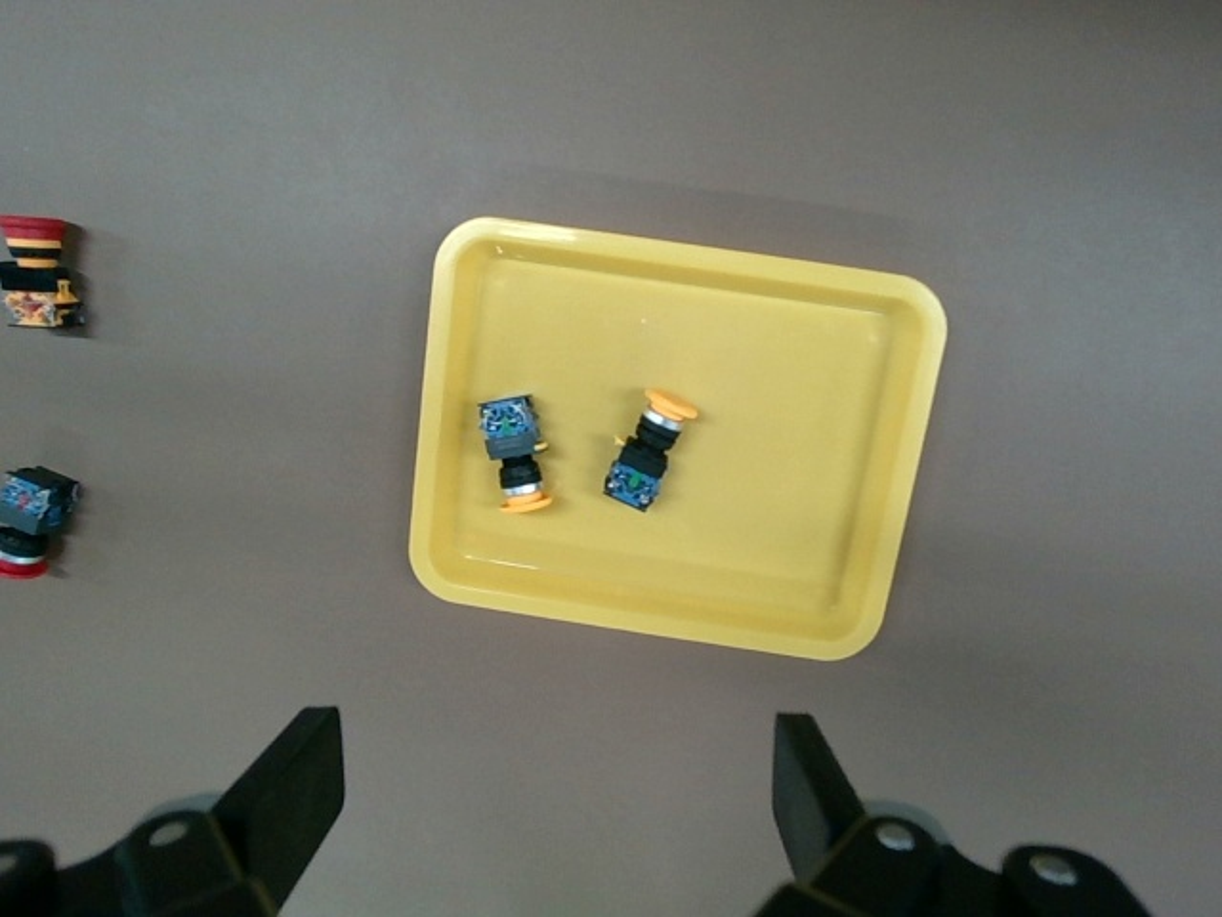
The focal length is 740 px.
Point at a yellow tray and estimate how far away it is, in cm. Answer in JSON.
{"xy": [766, 545], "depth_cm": 52.9}
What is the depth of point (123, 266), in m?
0.522
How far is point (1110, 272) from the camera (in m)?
0.479
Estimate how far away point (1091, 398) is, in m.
0.495
